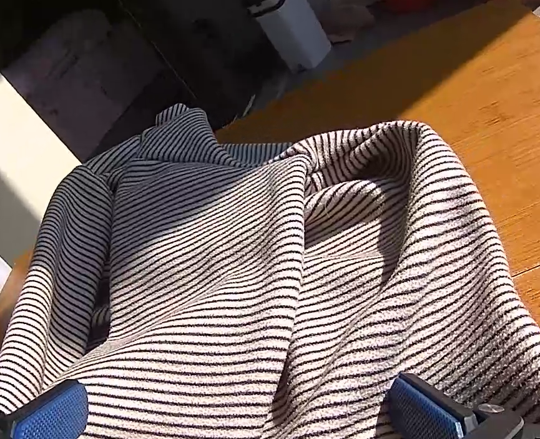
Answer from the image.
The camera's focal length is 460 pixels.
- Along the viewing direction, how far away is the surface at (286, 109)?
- 37.3 cm
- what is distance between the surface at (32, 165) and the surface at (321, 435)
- 88.0 cm
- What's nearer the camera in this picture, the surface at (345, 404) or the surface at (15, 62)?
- The surface at (345, 404)
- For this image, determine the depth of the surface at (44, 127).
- 87.8 cm
